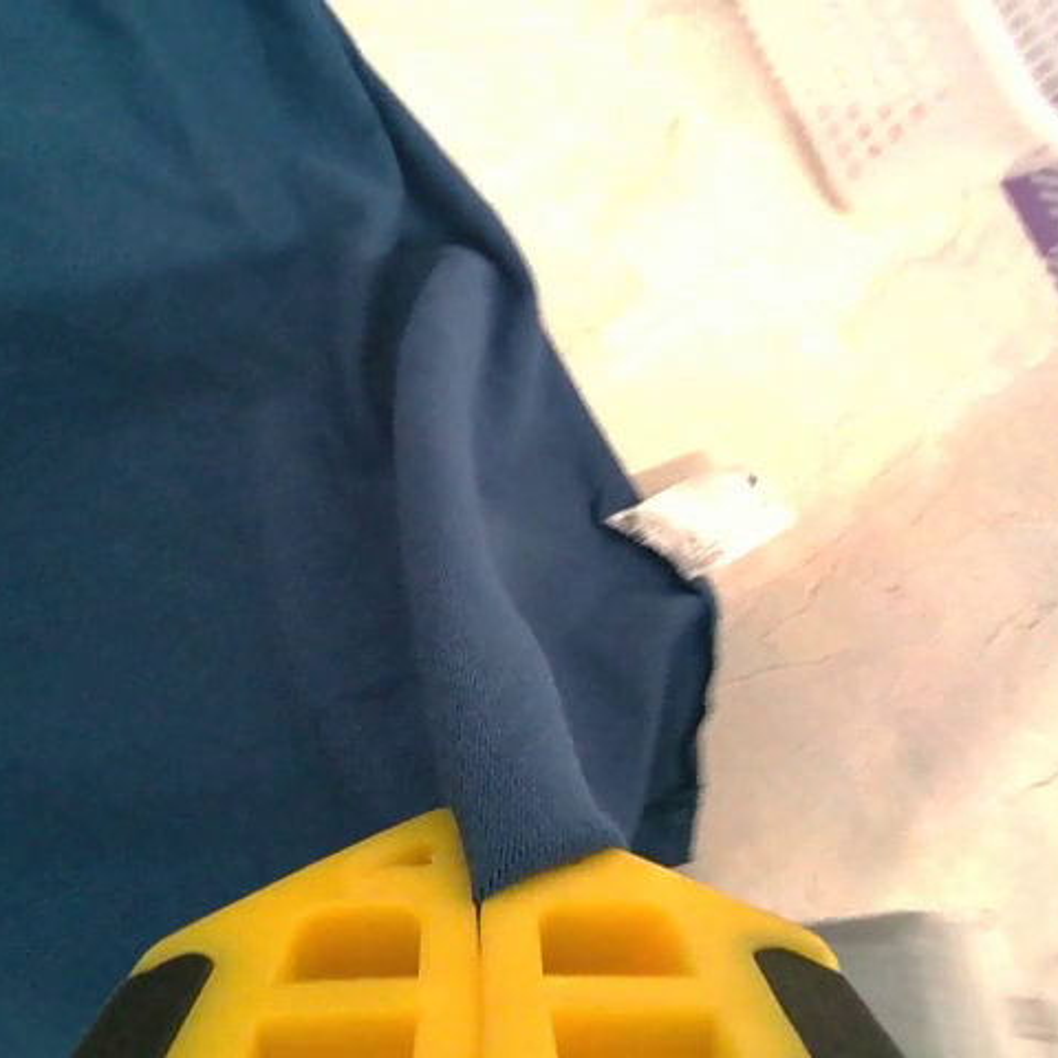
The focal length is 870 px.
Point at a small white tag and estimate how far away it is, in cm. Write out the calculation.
Position in the image: (695, 519)
Edges: (677, 483), (729, 564)
Span in the image = √((729 - 677)² + (564 - 483)²) = 96 px
True span ≈ 3.6 cm
Distance from the camera = focal length × true span / span in the image = 870 × 3.6 / 96 = 32.6 cm
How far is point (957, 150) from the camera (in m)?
0.360
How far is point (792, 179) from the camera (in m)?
0.417
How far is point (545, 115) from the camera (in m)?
0.354
